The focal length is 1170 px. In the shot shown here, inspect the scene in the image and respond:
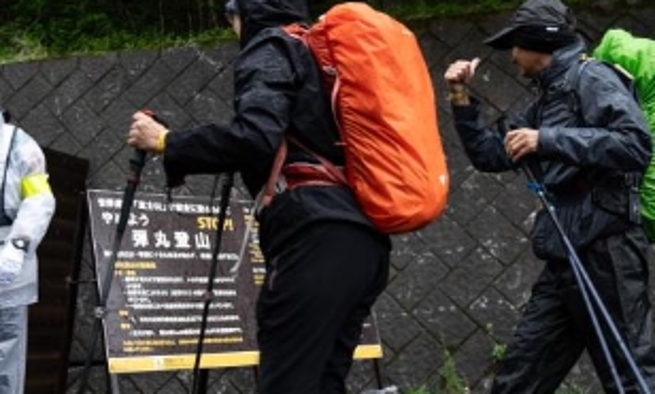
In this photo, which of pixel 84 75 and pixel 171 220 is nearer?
pixel 171 220

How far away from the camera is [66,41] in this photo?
11907mm

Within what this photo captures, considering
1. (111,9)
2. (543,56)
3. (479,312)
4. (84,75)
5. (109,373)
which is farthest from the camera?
(111,9)

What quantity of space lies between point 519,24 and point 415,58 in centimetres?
128

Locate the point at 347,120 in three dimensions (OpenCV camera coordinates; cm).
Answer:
(6, -22, 335)

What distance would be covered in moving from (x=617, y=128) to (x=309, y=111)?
137 cm

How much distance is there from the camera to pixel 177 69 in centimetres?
1000

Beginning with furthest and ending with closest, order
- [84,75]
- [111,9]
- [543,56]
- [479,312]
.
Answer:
[111,9] → [84,75] → [479,312] → [543,56]

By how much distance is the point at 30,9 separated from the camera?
13.0 meters

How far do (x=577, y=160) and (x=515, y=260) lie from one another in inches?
175

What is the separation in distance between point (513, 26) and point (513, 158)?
2.07ft

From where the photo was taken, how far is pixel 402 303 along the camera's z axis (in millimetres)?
8808

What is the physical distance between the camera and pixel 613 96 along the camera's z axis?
4293 mm

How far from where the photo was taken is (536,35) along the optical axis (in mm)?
4578

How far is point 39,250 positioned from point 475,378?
3.42m

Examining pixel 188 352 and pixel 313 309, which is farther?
pixel 188 352

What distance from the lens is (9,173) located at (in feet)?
20.2

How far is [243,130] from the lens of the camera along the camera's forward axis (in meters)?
3.28

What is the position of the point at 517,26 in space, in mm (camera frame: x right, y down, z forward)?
(753, -673, 4583)

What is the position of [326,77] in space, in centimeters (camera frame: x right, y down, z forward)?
(0, -35, 344)

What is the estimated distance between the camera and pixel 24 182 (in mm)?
6106

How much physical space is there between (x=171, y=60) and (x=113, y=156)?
37.3 inches

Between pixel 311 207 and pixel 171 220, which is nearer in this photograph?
pixel 311 207
